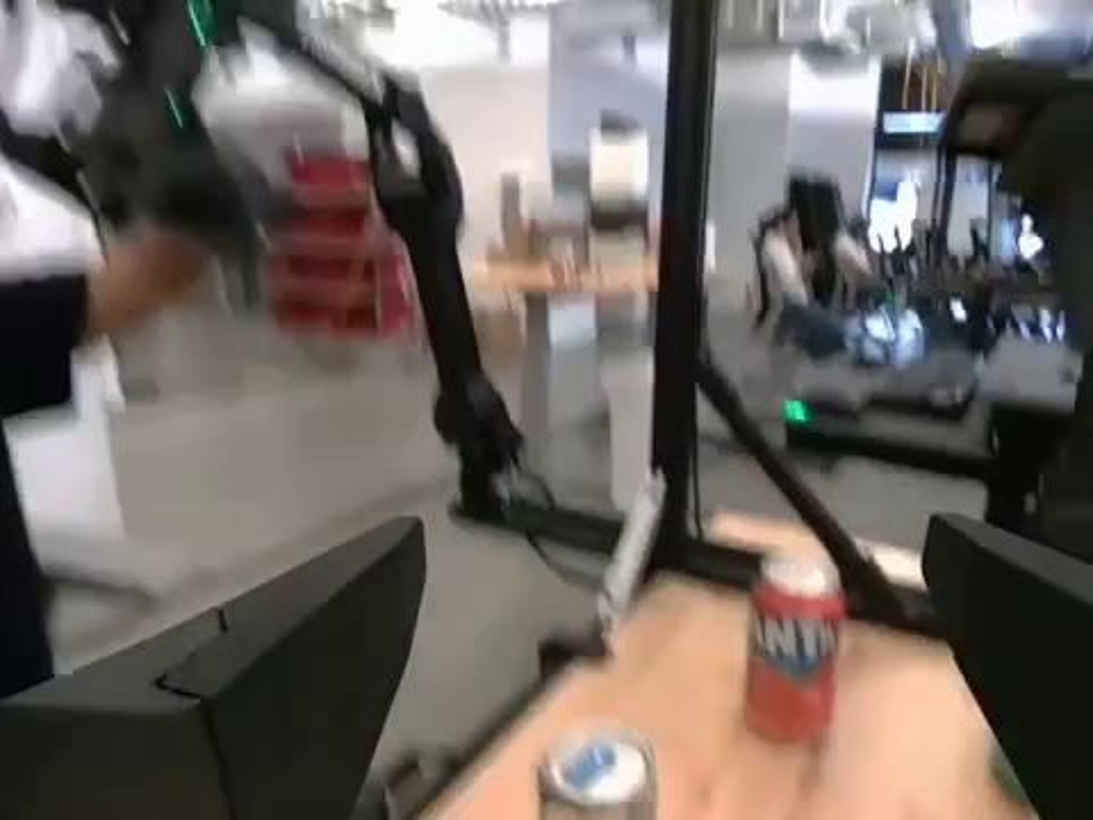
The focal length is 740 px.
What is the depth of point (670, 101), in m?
0.669
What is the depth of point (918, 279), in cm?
444.1
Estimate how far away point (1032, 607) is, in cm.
8.3
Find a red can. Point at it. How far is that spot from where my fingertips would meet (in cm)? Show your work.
Where the fingertips would meet: at (686, 544), depth ≈ 10.9 cm
Red can: at (798, 607), depth ≈ 49.6 cm
Forward = object depth − fingertip depth = 49.6 − 10.9 = 38.7 cm
Right of the fingertips ≈ 11.2 cm
Down from the fingertips ≈ 10.8 cm
Total distance = √(forward² + right² + down²) = √(38.7² + 11.2² + 10.8²) = 41.7 cm
